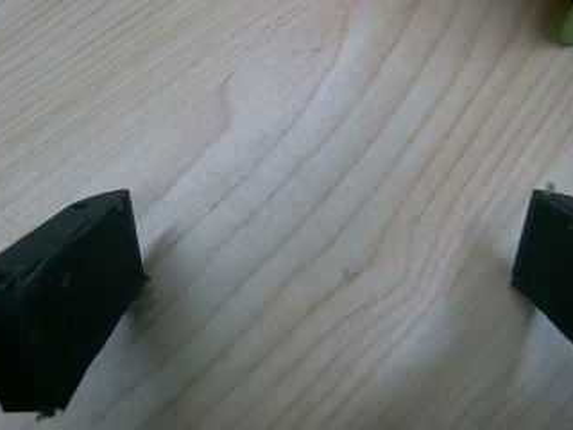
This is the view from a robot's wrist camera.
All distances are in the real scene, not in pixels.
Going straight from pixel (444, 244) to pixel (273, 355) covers 5 cm.
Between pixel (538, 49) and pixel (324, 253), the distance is 9 cm.
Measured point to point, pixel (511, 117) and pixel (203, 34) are 9 cm apart.
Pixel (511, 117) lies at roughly 11 cm from the camera.
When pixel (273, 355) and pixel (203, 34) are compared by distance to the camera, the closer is pixel (273, 355).
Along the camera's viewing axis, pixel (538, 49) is 11 cm out.
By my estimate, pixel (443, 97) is 11 cm from the camera.
